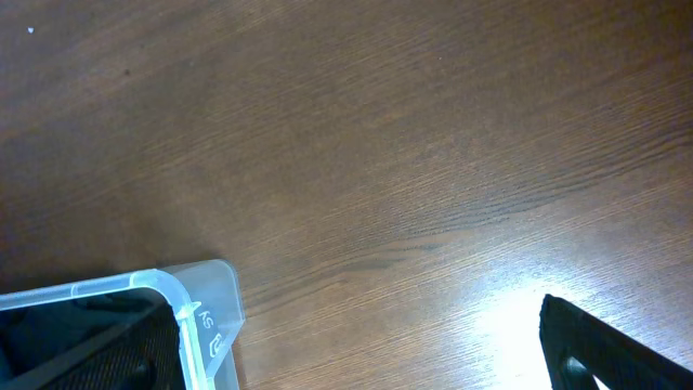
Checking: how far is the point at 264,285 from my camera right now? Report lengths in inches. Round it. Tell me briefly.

Along the camera's viewing axis, the point at 264,285 is 14 in out.

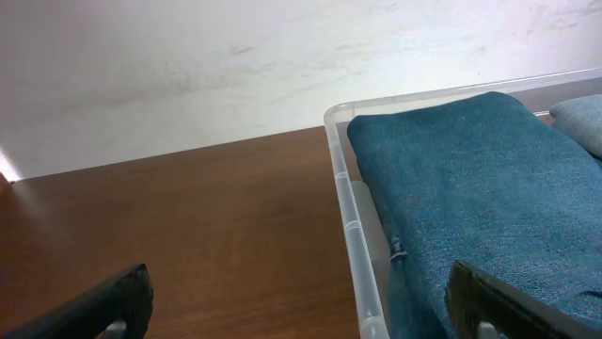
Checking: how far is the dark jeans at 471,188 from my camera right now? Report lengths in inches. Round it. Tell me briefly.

Along the camera's viewing axis, the dark jeans at 471,188 is 8 in out.

